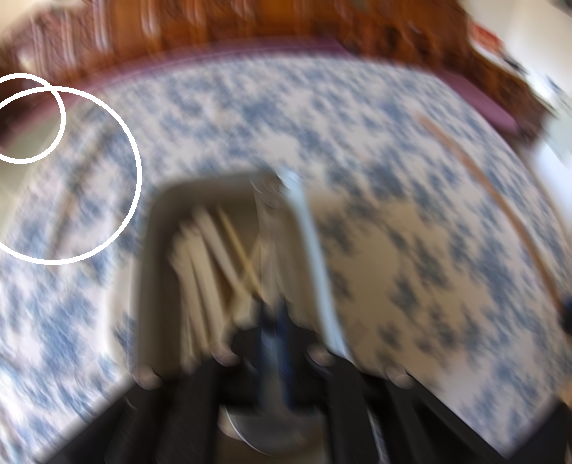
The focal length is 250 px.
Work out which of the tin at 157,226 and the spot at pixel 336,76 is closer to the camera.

The tin at 157,226.

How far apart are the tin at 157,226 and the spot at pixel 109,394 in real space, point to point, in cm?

~14.7 cm.

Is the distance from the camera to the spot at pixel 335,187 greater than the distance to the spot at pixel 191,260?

Yes.

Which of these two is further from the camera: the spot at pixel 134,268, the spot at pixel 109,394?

The spot at pixel 134,268.

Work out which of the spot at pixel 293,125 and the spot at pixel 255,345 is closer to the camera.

The spot at pixel 255,345.

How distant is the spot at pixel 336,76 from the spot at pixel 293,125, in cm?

~23.6 cm.

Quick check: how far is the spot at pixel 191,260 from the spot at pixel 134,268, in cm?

~6.5 cm.

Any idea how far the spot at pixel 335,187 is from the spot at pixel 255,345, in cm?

~20.6 cm.

